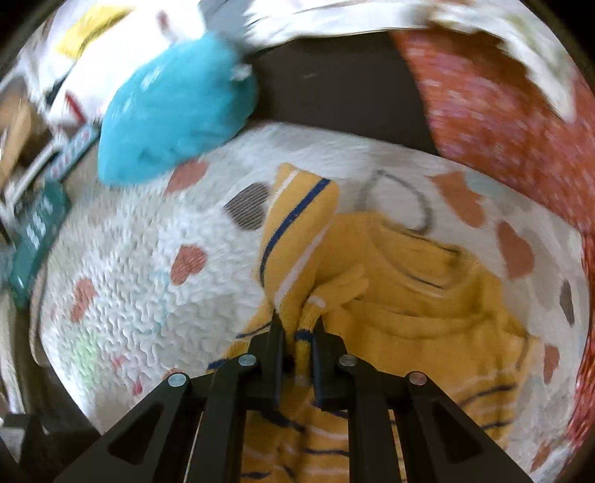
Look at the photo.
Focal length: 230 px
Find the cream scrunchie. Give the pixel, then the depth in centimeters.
There isn't a cream scrunchie in this view.

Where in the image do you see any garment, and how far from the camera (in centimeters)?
column 409, row 308, 20.4 cm

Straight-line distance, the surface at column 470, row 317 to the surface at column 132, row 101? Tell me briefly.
Looks like 60.2 cm.

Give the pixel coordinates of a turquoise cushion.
column 178, row 111

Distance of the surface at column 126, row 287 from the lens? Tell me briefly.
Close to 29.0 cm.

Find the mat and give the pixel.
column 148, row 267

